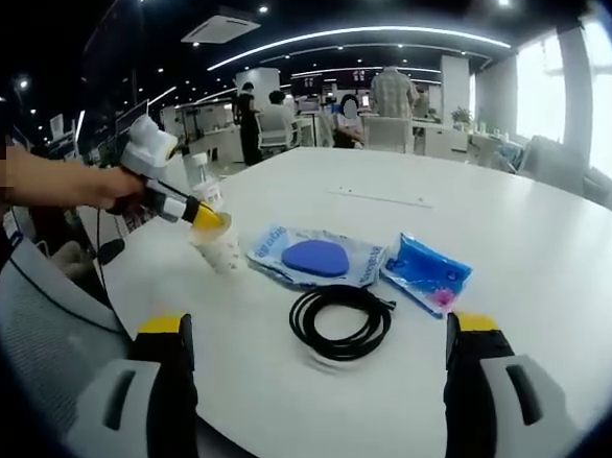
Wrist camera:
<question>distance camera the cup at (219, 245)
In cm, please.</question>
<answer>28.1</answer>
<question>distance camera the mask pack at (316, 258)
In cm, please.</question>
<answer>34.9</answer>
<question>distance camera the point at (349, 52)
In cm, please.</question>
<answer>410.3</answer>
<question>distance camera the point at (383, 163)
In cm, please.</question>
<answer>83.1</answer>
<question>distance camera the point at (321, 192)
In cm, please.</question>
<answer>60.9</answer>
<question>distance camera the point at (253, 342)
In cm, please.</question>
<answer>23.7</answer>
